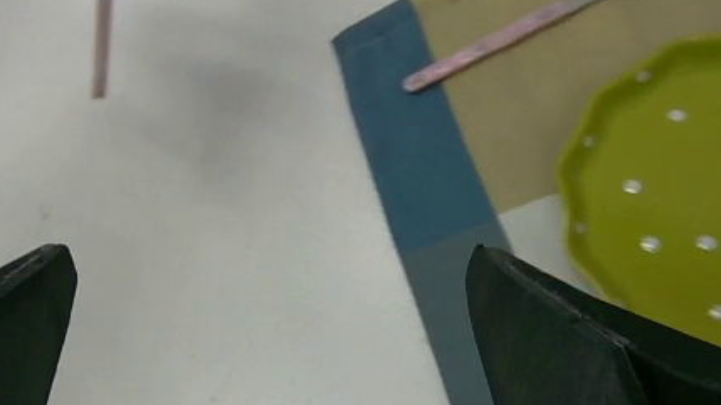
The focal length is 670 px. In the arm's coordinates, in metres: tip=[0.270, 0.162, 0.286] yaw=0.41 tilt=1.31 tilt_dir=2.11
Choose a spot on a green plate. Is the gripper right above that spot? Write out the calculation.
Green plate: pixel (684, 167)
Going straight down, the gripper lands at: (486, 380)
Offset right in the image: about 0.123 m
Offset up in the image: about 0.107 m
Image right, in the arm's axes = (cos(yaw), sin(yaw)) = (cos(0.41), sin(0.41)) = (0.917, 0.399)
Image up, in the arm's axes = (-sin(yaw), cos(yaw)) = (-0.399, 0.917)
Move = offset right * image right + offset up * image up = 0.123 * (0.917, 0.399) + 0.107 * (-0.399, 0.917) = (0.070, 0.147) m
New position = tip + move = (0.270, 0.162) + (0.070, 0.147) = (0.340, 0.309) m
Length of the move = sqrt(0.070^2 + 0.147^2) = 0.163 m
Lined up (within 0.02 m)? 0.163 >= 0.02, so no
